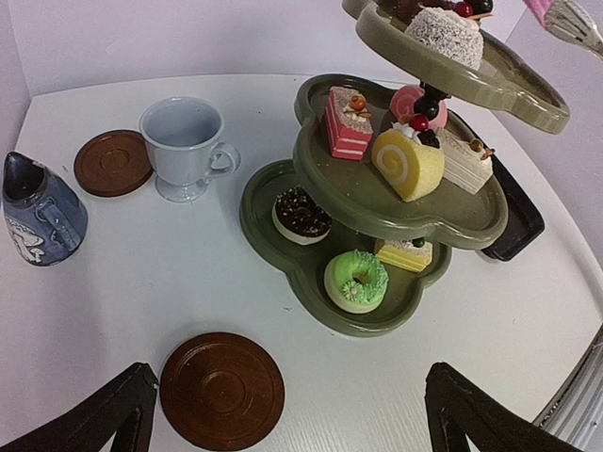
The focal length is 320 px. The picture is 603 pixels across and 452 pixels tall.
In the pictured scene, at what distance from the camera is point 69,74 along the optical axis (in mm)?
418

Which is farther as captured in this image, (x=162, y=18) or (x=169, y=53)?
(x=169, y=53)

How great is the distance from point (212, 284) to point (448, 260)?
0.30 metres

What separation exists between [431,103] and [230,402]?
31.0 cm

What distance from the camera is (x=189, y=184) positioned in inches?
13.17

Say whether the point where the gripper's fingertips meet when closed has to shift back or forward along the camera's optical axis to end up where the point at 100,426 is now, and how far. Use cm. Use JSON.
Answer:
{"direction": "back", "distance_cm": 3.4}

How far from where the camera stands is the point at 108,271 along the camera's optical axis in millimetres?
286

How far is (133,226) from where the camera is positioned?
322 mm

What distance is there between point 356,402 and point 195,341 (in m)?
0.16

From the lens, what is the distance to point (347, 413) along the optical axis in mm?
264

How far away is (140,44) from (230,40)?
0.519 feet

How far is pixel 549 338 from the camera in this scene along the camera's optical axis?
1.221 ft

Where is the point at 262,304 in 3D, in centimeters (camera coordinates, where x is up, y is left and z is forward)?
(-8.3, 3.0, 31.1)

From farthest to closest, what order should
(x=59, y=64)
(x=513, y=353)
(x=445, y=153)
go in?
(x=59, y=64) > (x=513, y=353) > (x=445, y=153)

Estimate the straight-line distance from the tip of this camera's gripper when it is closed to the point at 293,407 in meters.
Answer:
0.20

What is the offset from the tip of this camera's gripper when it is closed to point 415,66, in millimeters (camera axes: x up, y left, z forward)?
(135, -66, 56)

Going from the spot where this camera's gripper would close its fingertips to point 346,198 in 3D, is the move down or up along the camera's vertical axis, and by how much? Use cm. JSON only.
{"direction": "up", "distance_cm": 6.9}

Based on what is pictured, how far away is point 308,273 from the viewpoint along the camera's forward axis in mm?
335

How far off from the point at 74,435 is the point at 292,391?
248mm

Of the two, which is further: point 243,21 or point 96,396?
point 243,21

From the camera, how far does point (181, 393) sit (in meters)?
0.23

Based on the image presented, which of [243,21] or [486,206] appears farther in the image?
[243,21]

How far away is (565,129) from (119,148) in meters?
1.00

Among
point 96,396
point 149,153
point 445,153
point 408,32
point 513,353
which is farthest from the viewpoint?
point 513,353

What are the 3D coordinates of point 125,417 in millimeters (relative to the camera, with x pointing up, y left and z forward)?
(-57, 48, 72)

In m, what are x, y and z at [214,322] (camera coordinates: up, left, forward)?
(-0.096, 0.074, 0.288)

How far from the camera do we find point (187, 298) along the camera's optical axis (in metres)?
0.29
